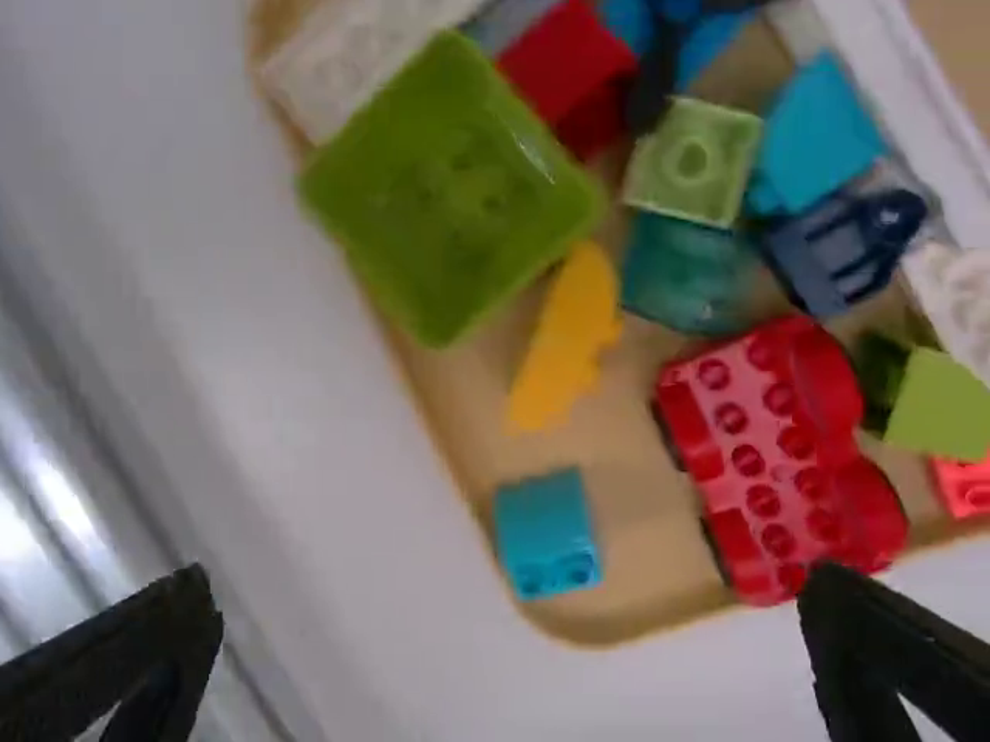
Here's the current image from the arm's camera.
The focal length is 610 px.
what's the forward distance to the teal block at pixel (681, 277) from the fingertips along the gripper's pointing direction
11.3 centimeters
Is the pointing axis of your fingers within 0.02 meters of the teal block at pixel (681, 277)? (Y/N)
N
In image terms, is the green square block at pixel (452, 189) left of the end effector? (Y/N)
Y
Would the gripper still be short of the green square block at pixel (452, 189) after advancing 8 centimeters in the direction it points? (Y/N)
Y
